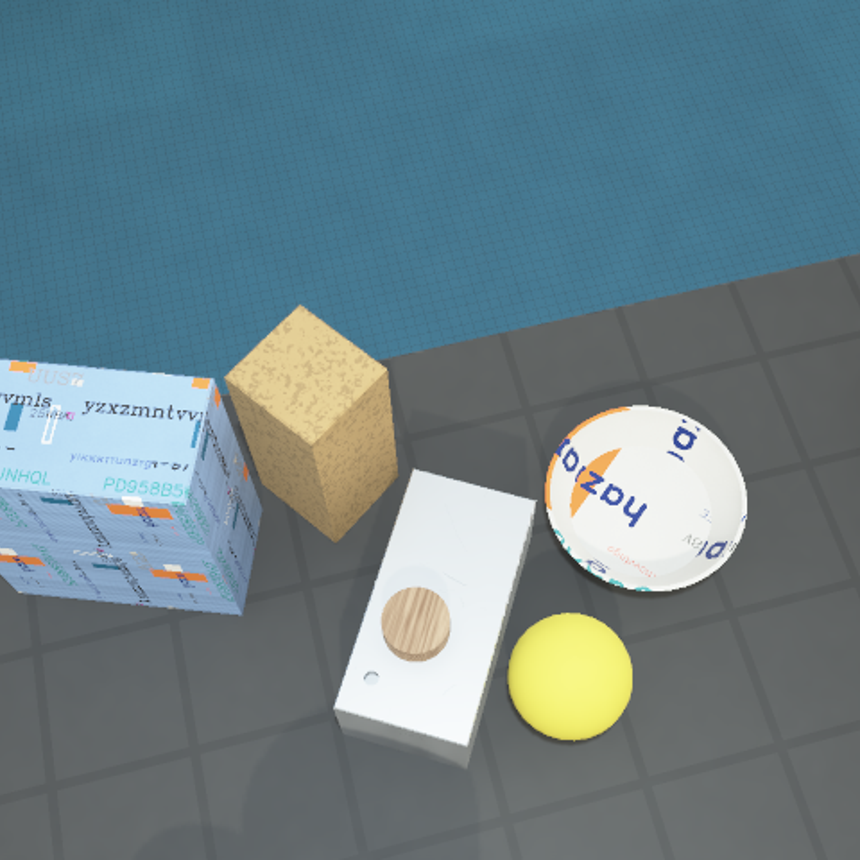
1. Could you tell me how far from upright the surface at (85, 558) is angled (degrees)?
0°
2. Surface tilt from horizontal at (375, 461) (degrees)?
90°
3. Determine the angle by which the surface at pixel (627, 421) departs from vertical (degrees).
29°
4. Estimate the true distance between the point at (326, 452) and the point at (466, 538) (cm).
6.3cm
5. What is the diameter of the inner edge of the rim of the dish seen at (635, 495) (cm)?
7.5cm
